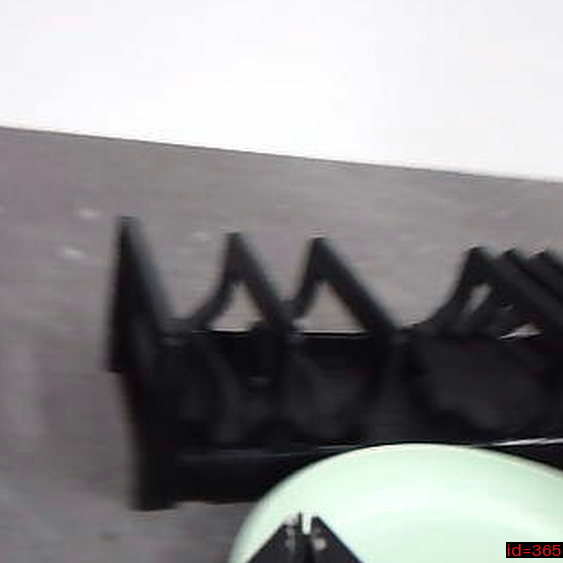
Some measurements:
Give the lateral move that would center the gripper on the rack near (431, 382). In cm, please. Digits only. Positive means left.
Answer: -7
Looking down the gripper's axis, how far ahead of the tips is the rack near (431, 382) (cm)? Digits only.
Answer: 29
